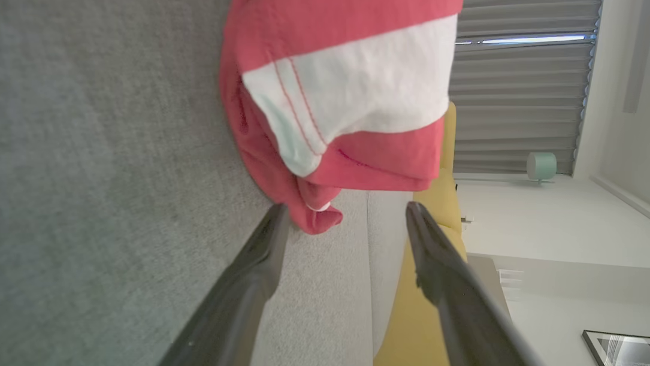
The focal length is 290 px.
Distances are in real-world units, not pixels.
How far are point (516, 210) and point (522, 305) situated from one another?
959mm

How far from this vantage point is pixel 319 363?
24.2 centimetres

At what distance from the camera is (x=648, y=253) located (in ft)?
5.49

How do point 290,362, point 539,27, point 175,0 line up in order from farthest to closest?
point 539,27, point 290,362, point 175,0

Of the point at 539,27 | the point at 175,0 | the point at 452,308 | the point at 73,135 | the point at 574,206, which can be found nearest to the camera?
the point at 452,308

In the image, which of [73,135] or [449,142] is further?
[449,142]

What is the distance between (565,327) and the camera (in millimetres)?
1539

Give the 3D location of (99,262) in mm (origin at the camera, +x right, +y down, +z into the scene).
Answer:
(-72, 25, 96)

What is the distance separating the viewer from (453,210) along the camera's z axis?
1.87 m

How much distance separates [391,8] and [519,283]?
2221 millimetres

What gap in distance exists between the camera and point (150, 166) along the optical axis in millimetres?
110

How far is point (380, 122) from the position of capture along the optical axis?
0.10 metres

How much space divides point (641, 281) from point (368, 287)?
2197mm

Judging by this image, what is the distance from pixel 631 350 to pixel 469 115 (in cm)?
258.3

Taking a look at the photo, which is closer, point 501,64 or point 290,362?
point 290,362

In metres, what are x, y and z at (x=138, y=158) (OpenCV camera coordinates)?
(-0.065, -0.009, 0.106)

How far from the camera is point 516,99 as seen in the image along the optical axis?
3.09 m

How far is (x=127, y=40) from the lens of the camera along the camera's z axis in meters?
0.10

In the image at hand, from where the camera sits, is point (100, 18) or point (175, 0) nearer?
point (100, 18)

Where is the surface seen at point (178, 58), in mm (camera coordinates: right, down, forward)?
(-56, -48, 117)

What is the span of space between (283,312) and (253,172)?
0.10m

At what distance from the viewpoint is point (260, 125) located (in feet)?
0.40

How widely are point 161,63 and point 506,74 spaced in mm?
3755
